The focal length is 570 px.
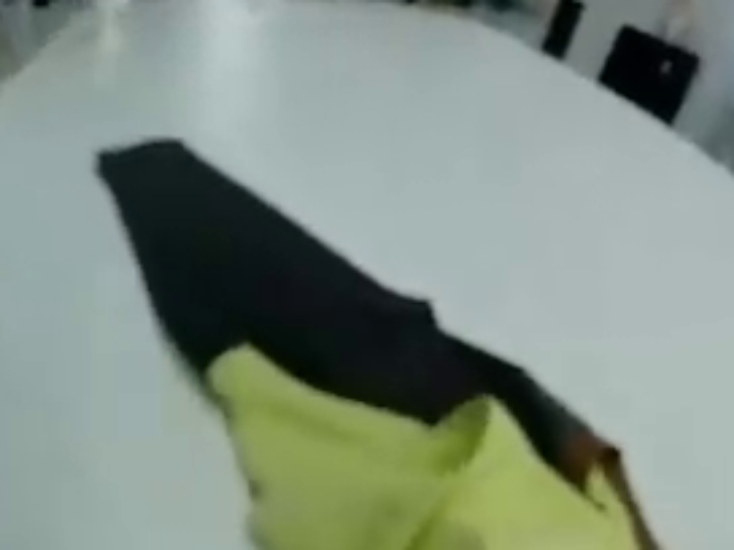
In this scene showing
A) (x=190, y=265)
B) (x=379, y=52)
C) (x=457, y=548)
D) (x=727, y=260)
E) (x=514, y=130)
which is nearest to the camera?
(x=457, y=548)

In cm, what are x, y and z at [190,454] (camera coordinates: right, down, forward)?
(-8.4, 7.8, 24.4)

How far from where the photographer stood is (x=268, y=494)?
22.2cm

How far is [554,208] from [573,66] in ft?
9.189

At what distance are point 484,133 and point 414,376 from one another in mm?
475

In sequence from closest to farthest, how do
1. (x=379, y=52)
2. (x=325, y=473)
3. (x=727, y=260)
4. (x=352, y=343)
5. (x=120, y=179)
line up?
1. (x=325, y=473)
2. (x=352, y=343)
3. (x=120, y=179)
4. (x=727, y=260)
5. (x=379, y=52)

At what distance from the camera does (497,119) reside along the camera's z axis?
75.8 centimetres

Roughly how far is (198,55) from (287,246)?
568 millimetres

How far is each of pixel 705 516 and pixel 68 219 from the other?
1.547 ft

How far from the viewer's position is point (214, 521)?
8.55 inches

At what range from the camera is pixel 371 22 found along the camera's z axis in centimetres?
125.5

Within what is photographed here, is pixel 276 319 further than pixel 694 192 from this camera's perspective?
No

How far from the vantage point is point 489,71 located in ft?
3.377

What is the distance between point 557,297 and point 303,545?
27.6cm

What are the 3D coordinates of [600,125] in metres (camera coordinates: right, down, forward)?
(0.382, -0.273, 0.896)

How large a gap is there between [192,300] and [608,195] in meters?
0.485

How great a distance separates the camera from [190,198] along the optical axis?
43.1 cm

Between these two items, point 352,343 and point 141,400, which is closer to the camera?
point 141,400

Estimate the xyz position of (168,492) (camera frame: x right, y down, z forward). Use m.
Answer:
(-0.090, 0.089, 0.225)

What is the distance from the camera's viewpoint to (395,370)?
299 millimetres

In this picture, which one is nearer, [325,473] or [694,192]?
[325,473]

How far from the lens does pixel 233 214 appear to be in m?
0.416

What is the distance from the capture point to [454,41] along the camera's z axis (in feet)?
4.074
